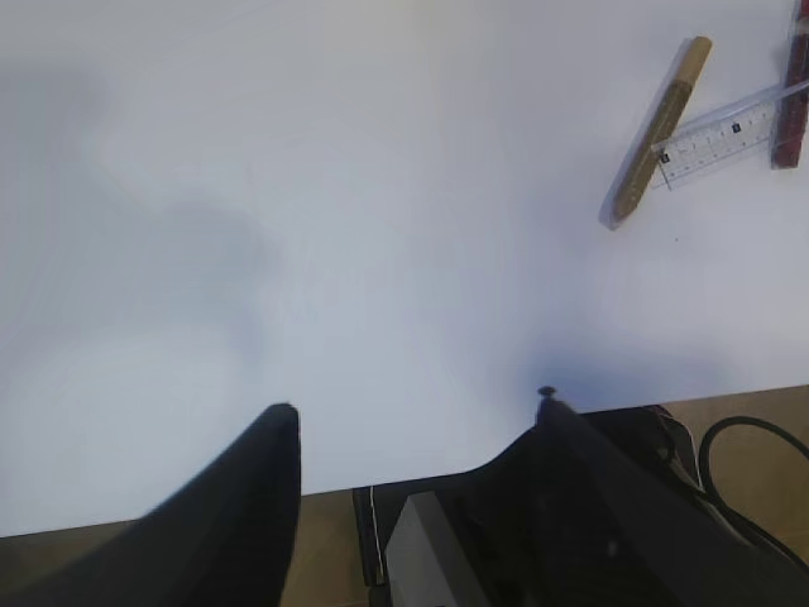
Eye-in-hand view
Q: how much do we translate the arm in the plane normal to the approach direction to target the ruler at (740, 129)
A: 205 millimetres to the right, 22 millimetres up.
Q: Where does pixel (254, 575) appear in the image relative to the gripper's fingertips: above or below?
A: Below.
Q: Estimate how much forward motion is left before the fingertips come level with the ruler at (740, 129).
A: 299 millimetres.
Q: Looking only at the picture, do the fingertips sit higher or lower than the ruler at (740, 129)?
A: Lower.
